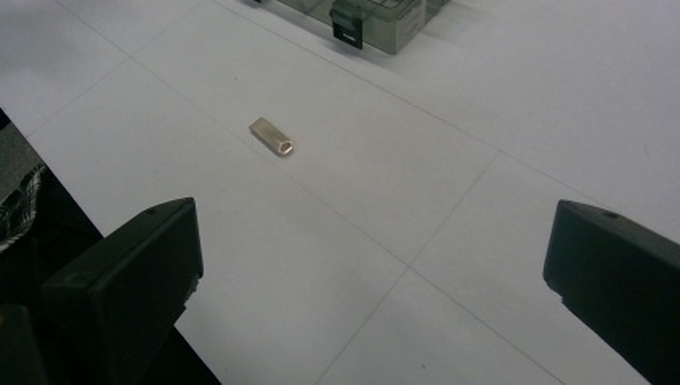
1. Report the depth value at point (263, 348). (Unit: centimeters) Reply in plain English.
The depth of point (263, 348) is 18 centimeters.
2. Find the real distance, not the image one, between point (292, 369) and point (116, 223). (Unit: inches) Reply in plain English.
The 3D distance between point (292, 369) and point (116, 223) comes to 6 inches.
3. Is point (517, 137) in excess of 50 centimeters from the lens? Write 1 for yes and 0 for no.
0
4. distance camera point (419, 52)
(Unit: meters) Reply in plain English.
The camera is separated from point (419, 52) by 0.26 meters.
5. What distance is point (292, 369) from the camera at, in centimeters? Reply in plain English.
From where the picture was taken, point (292, 369) is about 18 centimeters away.
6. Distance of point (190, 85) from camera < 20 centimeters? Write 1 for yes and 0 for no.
0
